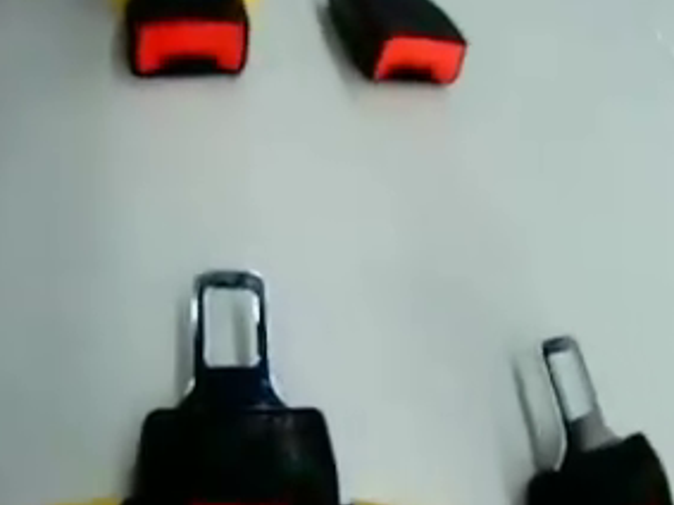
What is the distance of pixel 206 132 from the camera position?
18.5cm

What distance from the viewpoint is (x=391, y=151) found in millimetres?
204

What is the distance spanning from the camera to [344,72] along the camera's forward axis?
224mm

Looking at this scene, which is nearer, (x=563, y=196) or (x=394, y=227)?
(x=394, y=227)

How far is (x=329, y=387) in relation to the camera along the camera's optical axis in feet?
0.48

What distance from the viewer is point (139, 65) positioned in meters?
0.18

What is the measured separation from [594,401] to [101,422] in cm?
16.3

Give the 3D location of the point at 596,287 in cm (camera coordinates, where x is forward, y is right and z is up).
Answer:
(19.9, 11.5, -1.3)

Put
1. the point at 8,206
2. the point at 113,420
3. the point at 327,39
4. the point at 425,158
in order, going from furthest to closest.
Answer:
1. the point at 327,39
2. the point at 425,158
3. the point at 8,206
4. the point at 113,420

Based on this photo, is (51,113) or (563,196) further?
(563,196)

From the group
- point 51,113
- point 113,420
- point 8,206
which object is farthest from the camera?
point 51,113

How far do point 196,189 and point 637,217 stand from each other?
8.69 inches

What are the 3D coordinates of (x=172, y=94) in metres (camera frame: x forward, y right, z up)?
(0.191, -0.065, 0.066)

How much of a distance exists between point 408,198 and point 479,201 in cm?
3.4

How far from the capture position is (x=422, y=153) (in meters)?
0.21

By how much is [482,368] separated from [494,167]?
94 mm

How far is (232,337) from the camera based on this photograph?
0.15m

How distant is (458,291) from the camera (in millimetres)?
177

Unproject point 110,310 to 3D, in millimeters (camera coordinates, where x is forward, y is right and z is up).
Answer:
(139, -67, -17)

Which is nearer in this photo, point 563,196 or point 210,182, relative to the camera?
point 210,182

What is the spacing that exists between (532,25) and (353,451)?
312 mm

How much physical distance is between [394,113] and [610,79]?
0.21 metres

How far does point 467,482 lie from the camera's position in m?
0.14
